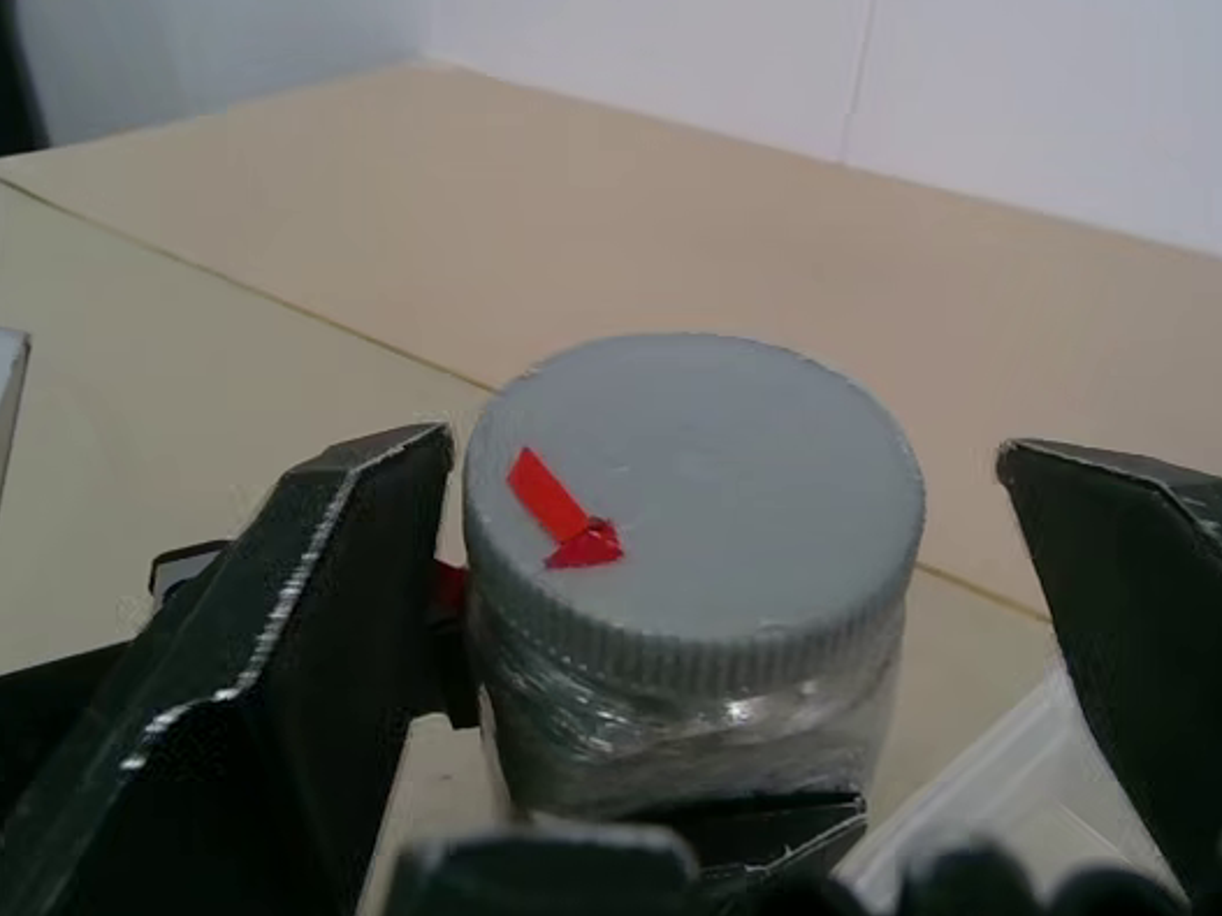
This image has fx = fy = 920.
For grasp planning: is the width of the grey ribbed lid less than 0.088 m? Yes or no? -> yes
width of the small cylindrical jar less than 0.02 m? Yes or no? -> no
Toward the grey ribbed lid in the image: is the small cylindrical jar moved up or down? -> up
